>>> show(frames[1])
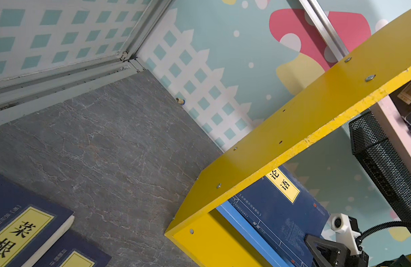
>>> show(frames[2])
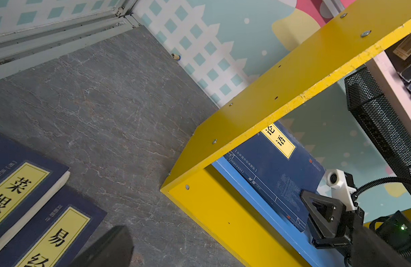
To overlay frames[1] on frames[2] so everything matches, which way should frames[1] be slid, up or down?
Up.

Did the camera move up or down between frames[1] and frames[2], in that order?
Down.

